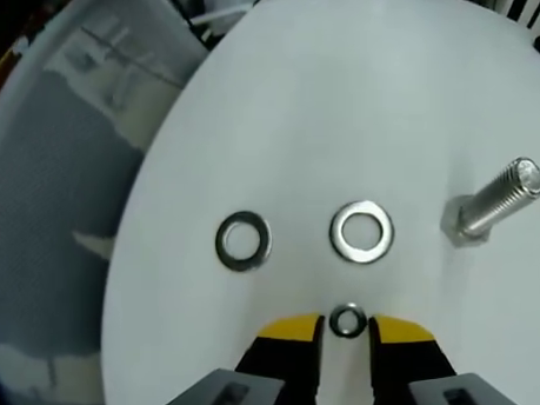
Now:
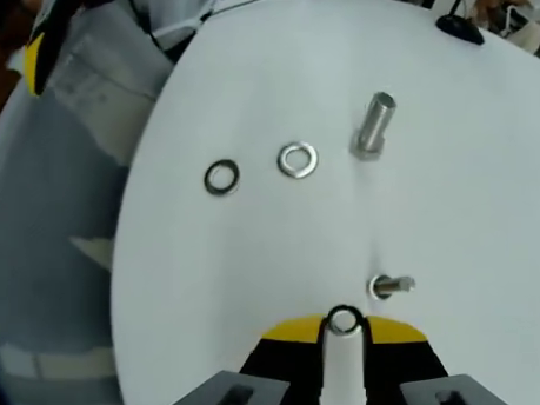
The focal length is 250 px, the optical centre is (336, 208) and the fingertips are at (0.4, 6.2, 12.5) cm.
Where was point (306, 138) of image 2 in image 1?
[378, 198]
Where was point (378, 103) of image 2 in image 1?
[512, 180]
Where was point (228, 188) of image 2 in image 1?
[250, 260]
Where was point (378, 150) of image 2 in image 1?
[483, 235]
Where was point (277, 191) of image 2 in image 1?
[323, 278]
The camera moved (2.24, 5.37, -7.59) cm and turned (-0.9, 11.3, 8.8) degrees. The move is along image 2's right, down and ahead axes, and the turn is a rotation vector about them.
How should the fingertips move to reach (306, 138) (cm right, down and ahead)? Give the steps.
Match in image 1: (378, 198)
Lens distortion: small
Corrected for the turn = (378, 198) rotated by (0.9, -11.3, -8.8) degrees = (326, 192)
Disparity in y = 192 - 138 = 54 px
Pixels from centre = 192 - 208 = -16 px
Depth = (focal length * move down - pixels from centre * move ahead) / disparity = (250 * 5.37 - (-16) * (-7.59)) / 54 = (1342.5 - 121.44) / 54 = 1221.06 / 54 = 22.6 cm
Right of the camera: about -2.8 cm
Down from the camera: about -6.5 cm
Offset = (right, down, depth) - fingertips = (-2.8, -6.5, 22.6) - (0.4, 6.2, 12.5) = (-3.2, -12.7, 10.1) cm
Between the fingers? no
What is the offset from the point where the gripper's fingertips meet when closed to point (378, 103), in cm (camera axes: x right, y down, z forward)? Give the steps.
Match in image 1: (512, 180)
Lens distortion: too large to triangulate
Depth by eye: about 16.6 cm
Right of the camera: about 2.9 cm
Down from the camera: about -7.5 cm
Offset = (right, down, depth) - fingertips = (2.9, -7.5, 16.6) - (0.4, 6.2, 12.5) = (2.5, -13.7, 4.1) cm
Between the fingers? no
